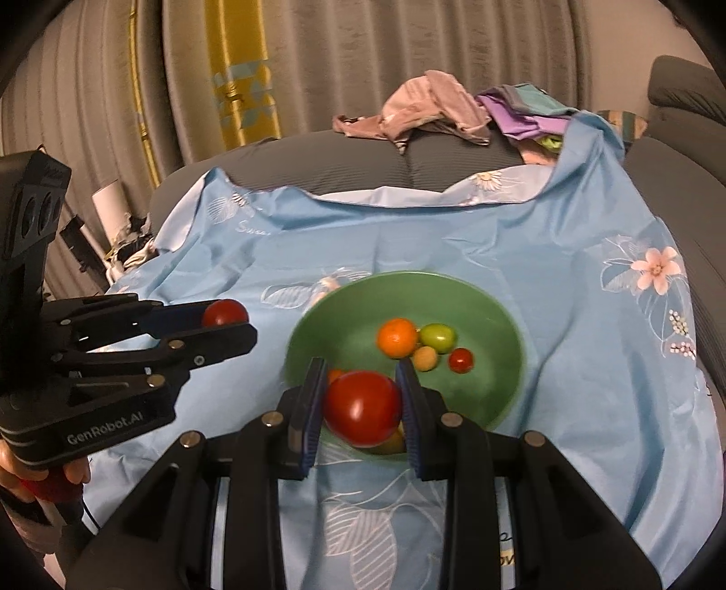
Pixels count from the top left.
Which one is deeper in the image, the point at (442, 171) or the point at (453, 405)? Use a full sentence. Between the point at (442, 171) and the point at (453, 405), the one that lies farther from the camera is the point at (442, 171).
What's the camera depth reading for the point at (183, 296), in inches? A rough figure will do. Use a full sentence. Along the camera's viewing axis, the point at (183, 296) is 16 in out.
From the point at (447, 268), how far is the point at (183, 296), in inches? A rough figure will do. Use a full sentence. The point at (183, 296) lies at a distance from the point at (447, 268) of about 17 in.
